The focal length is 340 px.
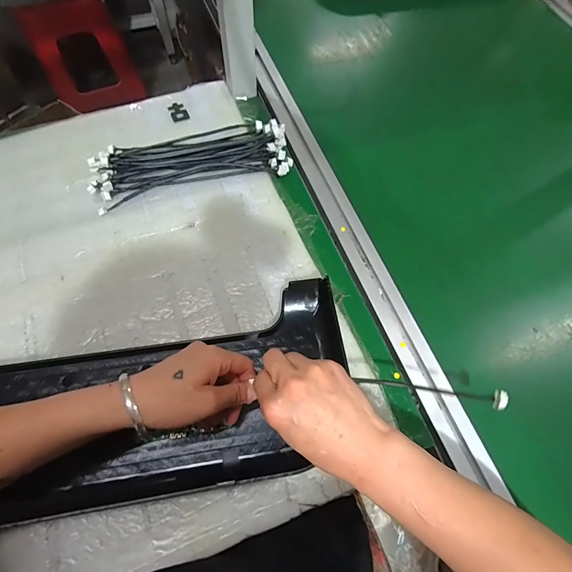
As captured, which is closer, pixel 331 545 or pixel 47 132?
pixel 331 545

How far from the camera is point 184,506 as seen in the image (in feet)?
1.024

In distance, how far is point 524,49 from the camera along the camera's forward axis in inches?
27.60

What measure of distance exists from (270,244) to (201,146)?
0.612 feet

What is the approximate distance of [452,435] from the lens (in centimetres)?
35.4

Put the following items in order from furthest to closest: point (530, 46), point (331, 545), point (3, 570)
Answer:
point (530, 46), point (331, 545), point (3, 570)

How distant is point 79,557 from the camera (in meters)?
0.292

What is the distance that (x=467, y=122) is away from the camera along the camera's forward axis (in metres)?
0.565

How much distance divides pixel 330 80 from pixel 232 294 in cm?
43.8

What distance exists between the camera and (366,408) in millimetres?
260

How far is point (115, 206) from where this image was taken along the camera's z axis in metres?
0.439

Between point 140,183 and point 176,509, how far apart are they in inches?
15.05

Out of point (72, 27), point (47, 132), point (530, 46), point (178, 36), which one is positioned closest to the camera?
point (47, 132)

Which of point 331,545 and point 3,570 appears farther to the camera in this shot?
point 331,545

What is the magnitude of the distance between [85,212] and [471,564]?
51.6cm

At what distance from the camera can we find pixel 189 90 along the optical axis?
1.765 feet

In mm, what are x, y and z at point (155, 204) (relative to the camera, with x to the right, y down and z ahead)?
(-174, -109, 446)

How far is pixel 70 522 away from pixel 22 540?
0.039m

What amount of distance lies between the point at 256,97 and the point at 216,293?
1.155 ft

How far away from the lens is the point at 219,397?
0.284 metres

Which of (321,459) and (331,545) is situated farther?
(331,545)

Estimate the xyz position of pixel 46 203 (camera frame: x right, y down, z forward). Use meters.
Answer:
(-0.313, -0.108, 0.438)

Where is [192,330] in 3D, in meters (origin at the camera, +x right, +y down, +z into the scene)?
(-0.106, 0.051, 0.381)
